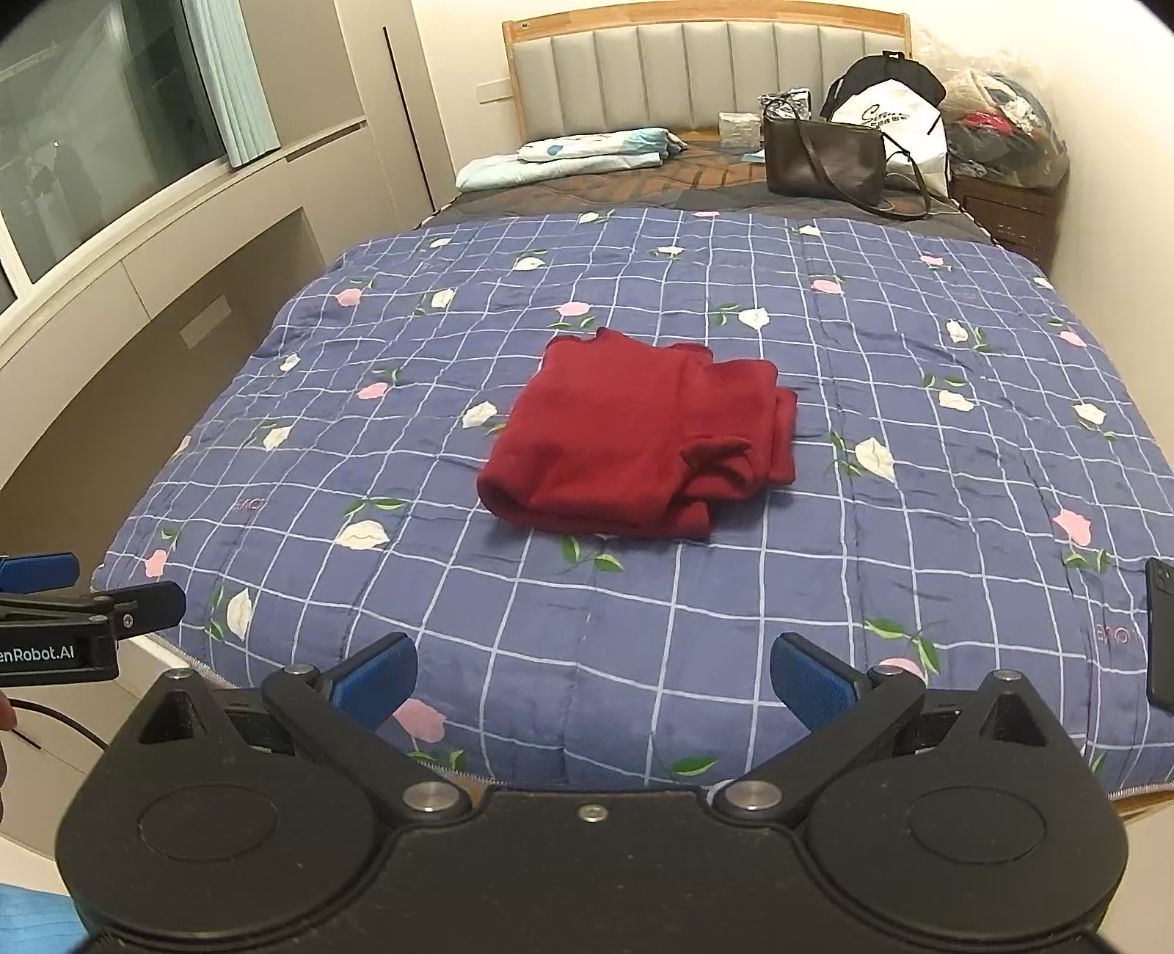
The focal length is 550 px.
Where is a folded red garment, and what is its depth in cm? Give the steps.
Pixel: (646, 441)
Edge pixels: (508, 418), (794, 467)
Span in the image = √((794 − 508)² + (467 − 418)²) = 290 px
Physical span ≈ 26.9 cm
Depth = focal length × physical span / span in the image = 550 × 26.9 / 290 = 51.0 cm
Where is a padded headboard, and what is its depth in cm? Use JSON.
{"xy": [705, 74], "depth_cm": 148.6}
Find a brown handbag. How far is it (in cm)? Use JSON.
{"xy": [826, 166], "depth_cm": 104.5}
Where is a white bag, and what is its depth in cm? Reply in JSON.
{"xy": [899, 118], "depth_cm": 106.9}
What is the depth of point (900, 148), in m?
0.972
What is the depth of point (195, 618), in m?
0.501
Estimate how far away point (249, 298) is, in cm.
169.4
